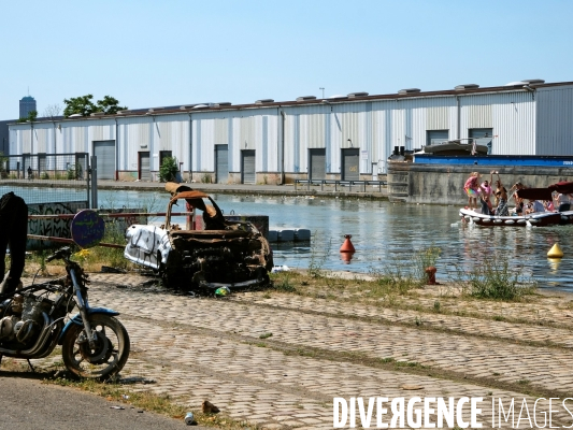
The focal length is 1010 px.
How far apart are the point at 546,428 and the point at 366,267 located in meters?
16.2

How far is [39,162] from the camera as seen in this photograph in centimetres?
2602

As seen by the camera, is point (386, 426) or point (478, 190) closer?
point (386, 426)

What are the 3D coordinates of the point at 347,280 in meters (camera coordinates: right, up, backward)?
(1.21, -1.28, -19.87)

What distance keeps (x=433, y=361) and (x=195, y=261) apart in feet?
23.9

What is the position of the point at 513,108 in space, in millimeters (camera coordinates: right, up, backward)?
(14215, 6703, -63135)

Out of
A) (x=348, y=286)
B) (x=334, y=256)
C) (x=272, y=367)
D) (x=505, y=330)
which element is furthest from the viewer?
(x=334, y=256)

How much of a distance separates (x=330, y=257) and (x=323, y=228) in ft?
38.9

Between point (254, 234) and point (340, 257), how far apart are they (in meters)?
8.80

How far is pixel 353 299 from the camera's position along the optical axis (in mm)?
16762

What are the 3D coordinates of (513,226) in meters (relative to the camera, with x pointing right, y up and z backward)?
(9.14, -0.45, -40.59)

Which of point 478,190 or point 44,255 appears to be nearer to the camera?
point 44,255

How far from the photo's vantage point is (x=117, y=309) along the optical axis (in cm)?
1495

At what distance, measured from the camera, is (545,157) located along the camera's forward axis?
53199 millimetres

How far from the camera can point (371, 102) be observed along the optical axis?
239 ft

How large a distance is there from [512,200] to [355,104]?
22.8 meters

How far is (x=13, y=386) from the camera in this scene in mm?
9228

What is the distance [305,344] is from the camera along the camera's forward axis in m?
12.1

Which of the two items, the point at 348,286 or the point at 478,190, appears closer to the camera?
the point at 348,286

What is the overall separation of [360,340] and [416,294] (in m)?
5.33

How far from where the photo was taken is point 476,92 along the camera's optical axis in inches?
2567

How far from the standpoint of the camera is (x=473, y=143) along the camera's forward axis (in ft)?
198

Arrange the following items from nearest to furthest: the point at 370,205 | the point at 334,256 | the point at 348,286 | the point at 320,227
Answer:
the point at 348,286
the point at 334,256
the point at 320,227
the point at 370,205
